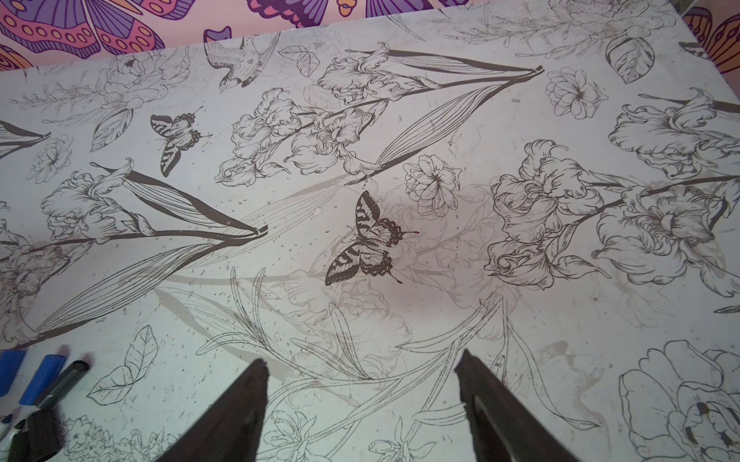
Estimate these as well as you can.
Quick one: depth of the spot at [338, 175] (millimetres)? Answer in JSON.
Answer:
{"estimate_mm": 268}
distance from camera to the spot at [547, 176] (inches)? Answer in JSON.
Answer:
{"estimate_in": 9.5}
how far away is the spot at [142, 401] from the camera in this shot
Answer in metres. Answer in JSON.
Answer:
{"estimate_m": 0.213}
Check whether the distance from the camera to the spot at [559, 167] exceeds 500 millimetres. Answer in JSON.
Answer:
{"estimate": false}
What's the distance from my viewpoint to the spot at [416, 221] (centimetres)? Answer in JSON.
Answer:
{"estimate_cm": 24.1}
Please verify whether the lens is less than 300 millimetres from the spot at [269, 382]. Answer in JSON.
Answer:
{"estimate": true}
